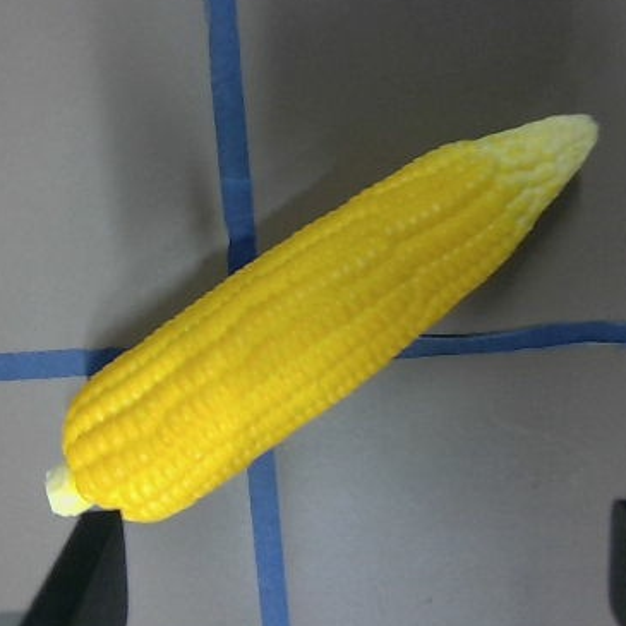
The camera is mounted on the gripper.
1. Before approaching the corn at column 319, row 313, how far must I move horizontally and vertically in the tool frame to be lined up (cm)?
Move 0.7 cm to the left and 2.9 cm up.
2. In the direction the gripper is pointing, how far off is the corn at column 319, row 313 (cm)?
6.5 cm along the approach axis.
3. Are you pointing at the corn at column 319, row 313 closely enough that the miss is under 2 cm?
No.
